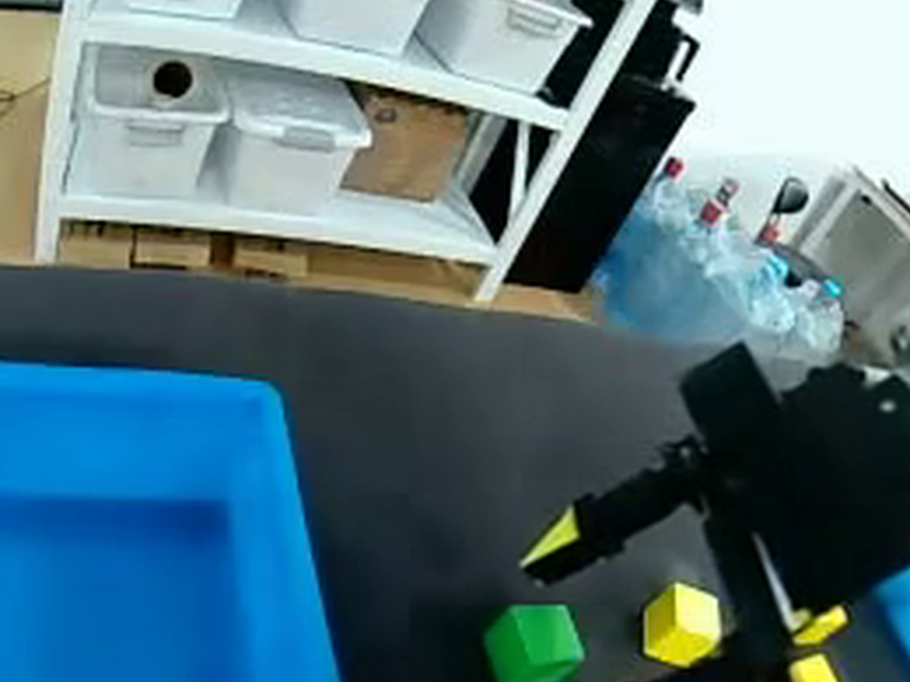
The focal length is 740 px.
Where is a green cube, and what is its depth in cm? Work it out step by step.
Location: (530, 645)
Endpoints: (488, 660), (575, 632)
Size in the image = sqrt((575 - 488)^2 + (660 - 632)^2) = 91 px
Real size ≈ 4.1 cm
Depth = focal length * real size / size in the image = 740 * 4.1 / 91 = 33.3 cm
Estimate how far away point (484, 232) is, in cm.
182.7
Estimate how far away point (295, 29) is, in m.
1.251
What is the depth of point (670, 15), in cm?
156.4
